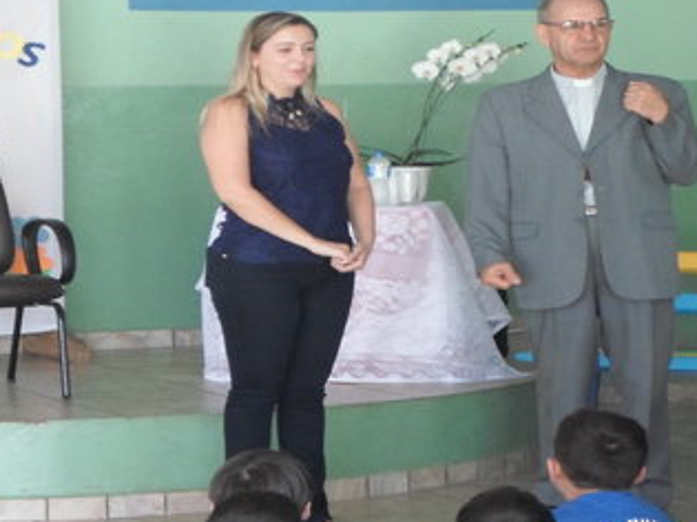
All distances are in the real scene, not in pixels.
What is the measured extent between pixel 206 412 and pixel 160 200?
200 cm

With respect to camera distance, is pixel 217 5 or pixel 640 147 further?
pixel 217 5

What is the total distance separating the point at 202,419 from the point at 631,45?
324 centimetres

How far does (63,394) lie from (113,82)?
177 centimetres

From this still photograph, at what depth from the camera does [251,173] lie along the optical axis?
5.37 metres

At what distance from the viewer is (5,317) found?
7848 millimetres

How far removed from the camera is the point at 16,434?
6.09m

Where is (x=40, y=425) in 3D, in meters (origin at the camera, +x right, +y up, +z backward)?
(-0.91, -0.49, -6.10)

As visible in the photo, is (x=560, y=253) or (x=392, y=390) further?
(x=392, y=390)

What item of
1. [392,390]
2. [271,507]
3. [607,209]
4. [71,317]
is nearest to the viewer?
[271,507]

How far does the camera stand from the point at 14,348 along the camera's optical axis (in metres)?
7.06

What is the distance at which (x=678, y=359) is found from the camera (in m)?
7.67

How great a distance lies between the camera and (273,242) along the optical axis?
17.4 feet

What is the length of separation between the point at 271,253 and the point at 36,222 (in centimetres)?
208

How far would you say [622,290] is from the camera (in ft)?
18.5

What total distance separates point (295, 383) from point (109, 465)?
3.03ft

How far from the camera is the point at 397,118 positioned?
8.36 metres

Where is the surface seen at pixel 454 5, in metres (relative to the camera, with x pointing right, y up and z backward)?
(0.43, 1.04, -8.39)

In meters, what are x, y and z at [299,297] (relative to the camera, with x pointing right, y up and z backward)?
(-0.13, -0.10, -5.38)

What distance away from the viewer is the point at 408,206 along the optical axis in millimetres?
7127

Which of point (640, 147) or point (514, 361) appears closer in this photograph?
point (640, 147)

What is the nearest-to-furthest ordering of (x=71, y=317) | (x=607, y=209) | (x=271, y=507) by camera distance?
(x=271, y=507) → (x=607, y=209) → (x=71, y=317)

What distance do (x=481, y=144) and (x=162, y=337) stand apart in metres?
2.73
